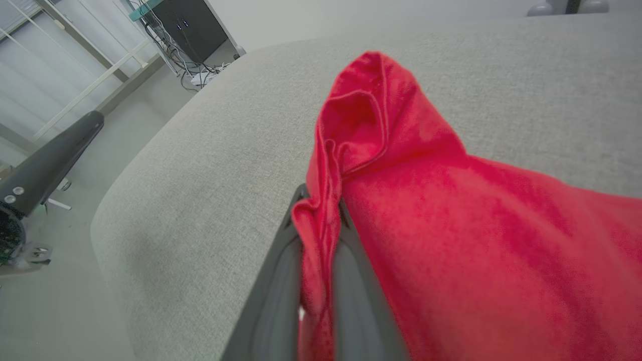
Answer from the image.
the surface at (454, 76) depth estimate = 21.9 cm
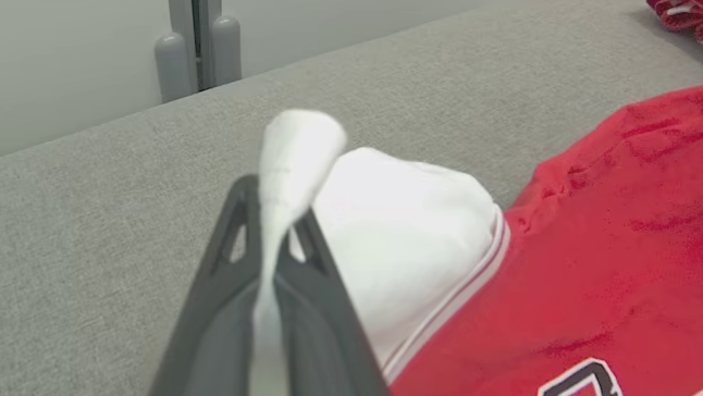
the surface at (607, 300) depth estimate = 28.2 cm
